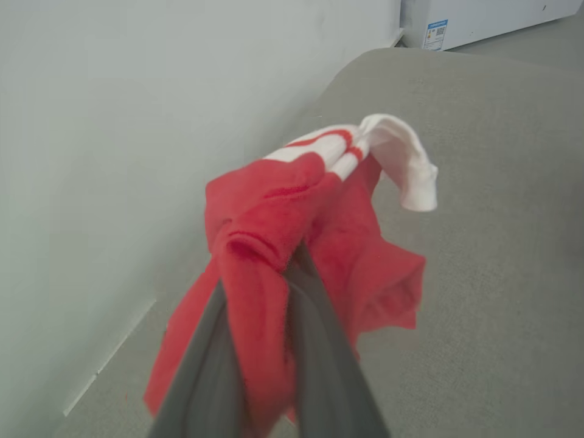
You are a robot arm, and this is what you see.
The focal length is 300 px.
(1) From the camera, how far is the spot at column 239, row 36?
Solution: About 47.3 centimetres.
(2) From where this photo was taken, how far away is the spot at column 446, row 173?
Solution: About 43.3 centimetres.
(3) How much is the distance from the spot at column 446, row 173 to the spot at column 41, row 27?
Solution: About 53.2 centimetres.
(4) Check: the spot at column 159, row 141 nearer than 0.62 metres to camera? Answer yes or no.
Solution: Yes.
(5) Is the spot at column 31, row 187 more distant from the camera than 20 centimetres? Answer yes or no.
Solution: Yes.
